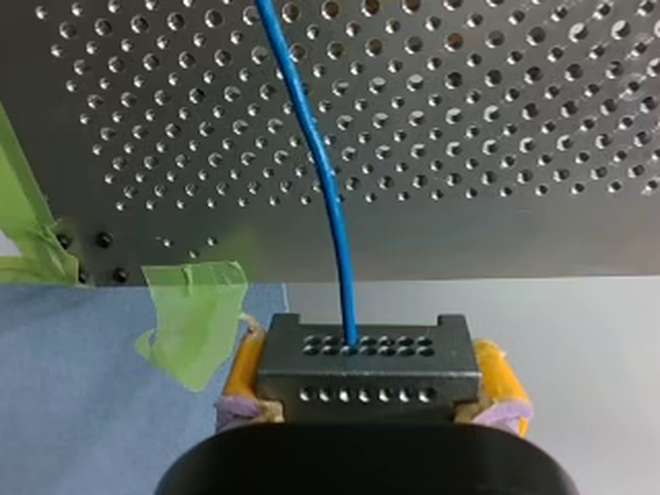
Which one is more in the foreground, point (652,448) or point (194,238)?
point (194,238)
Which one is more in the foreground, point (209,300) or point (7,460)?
point (209,300)
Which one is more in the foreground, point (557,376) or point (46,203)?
point (46,203)
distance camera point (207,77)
roughly 13.6 inches
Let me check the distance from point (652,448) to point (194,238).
roughly 20.7 inches
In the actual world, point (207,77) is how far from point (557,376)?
roughly 16.7 inches
